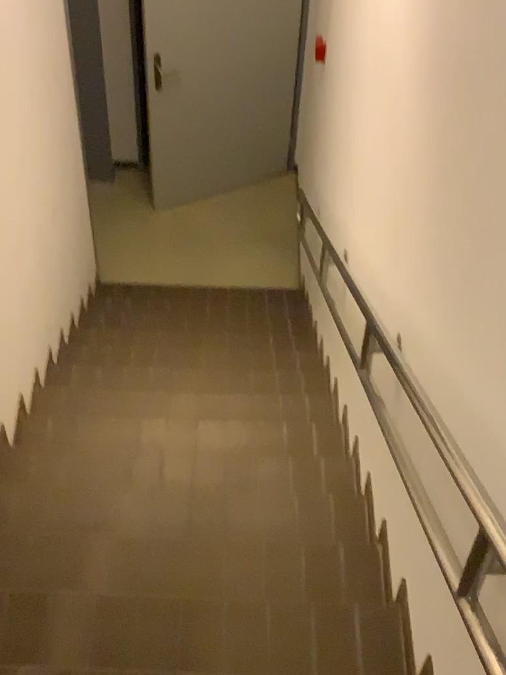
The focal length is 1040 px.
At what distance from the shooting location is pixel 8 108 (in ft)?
11.3

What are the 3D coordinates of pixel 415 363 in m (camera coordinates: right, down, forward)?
(0.39, 0.06, 2.50)

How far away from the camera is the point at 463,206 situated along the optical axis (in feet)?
6.70

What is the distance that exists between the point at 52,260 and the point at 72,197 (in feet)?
1.89

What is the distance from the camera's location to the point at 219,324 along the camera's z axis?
5.00 meters

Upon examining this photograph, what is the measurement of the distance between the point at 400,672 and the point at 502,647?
31.0 inches

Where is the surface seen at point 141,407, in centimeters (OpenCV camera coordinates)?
(-42, 26, 388)

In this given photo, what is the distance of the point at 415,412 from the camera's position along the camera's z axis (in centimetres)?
239

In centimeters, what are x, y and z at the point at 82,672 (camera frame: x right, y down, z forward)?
(-38, 74, 222)

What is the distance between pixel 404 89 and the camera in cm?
282

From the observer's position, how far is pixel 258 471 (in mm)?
3350

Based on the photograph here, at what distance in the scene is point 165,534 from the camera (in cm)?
289

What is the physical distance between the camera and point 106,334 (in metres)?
4.80

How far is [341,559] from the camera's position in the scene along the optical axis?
2800 mm
